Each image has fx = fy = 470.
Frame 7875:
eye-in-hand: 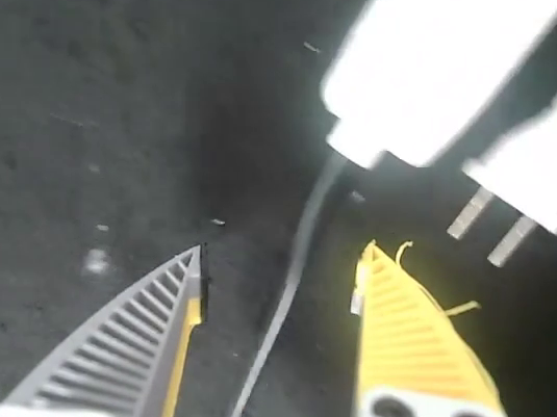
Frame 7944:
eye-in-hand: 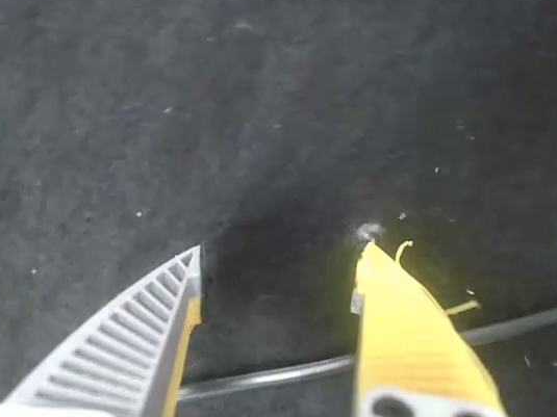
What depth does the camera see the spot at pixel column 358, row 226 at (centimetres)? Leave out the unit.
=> 13.7
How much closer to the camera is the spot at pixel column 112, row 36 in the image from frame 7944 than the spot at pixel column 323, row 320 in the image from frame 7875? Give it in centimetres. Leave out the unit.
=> 2.2
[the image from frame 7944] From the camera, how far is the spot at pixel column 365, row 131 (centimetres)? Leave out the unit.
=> 13.2
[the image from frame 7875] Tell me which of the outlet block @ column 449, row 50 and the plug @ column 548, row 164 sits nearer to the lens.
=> outlet block
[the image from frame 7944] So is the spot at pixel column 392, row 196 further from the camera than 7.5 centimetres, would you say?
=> Yes
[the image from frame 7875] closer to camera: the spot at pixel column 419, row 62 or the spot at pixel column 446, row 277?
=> spot at pixel column 419, row 62
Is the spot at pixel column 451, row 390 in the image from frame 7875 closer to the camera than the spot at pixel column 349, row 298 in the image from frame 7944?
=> Yes
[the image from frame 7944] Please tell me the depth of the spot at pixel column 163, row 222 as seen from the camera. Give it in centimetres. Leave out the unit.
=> 13.6
